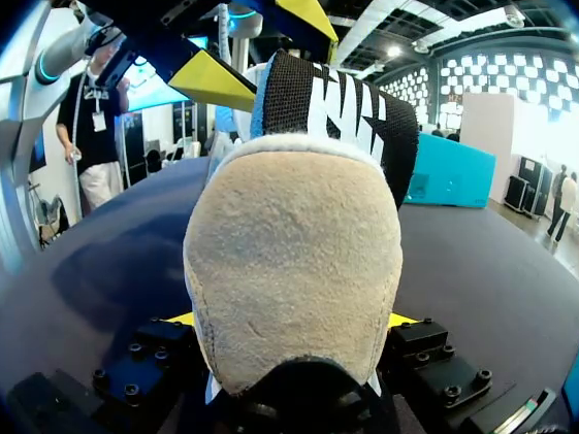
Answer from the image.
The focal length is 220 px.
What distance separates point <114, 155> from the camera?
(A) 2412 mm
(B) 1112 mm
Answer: B
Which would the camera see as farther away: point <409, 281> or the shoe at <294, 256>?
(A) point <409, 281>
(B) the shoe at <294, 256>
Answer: A
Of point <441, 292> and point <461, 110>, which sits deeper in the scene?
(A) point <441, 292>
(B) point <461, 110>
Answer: B
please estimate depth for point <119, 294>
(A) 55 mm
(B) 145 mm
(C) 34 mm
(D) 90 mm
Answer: B
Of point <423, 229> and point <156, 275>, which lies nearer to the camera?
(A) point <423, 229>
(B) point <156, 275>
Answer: B
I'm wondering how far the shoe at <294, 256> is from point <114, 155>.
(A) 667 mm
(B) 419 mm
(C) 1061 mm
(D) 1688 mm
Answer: D
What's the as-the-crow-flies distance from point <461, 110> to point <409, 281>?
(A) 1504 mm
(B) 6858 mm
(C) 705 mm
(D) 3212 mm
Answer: B
